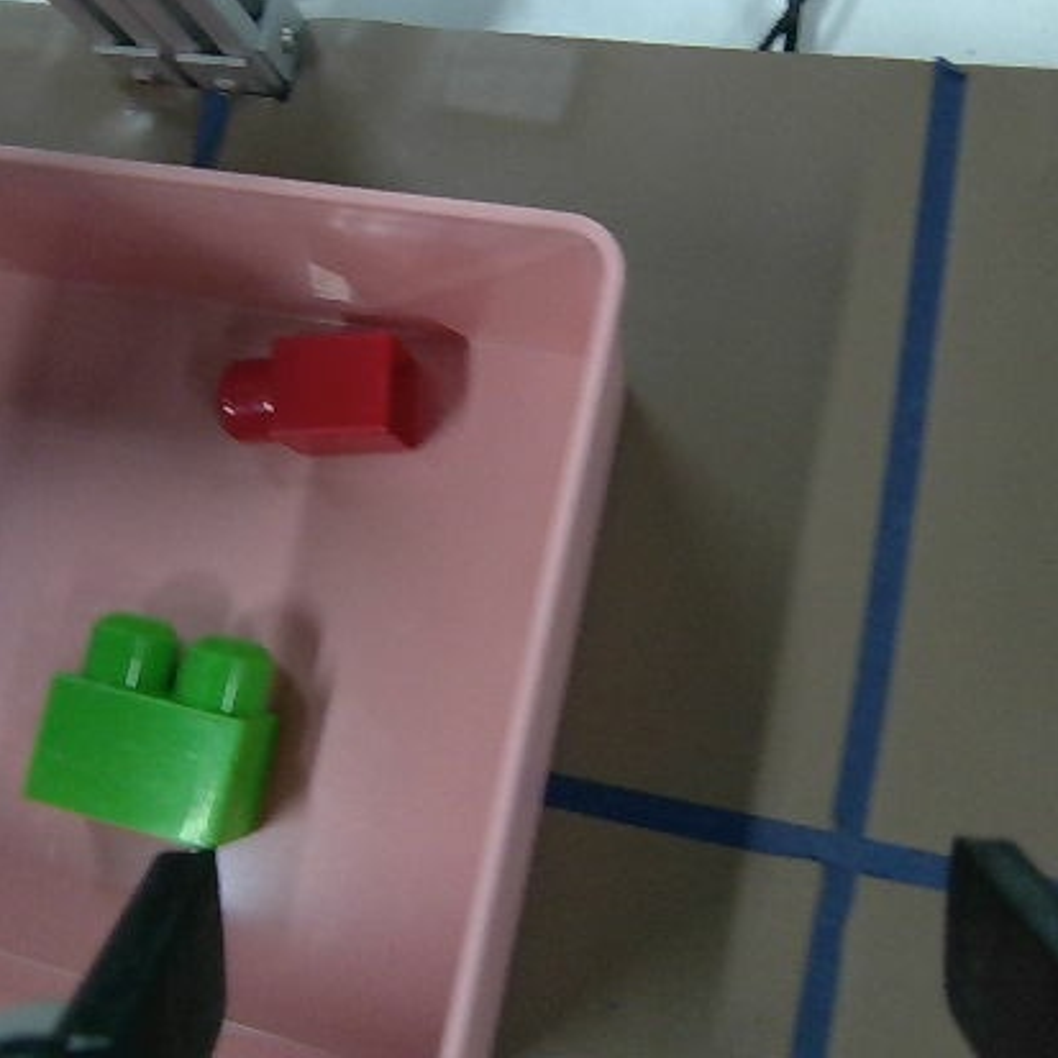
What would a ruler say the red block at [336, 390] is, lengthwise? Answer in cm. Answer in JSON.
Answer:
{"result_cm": 6.3}
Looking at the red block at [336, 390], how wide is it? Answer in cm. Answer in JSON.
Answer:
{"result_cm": 3.7}
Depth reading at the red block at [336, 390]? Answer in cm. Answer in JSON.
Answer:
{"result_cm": 35.5}
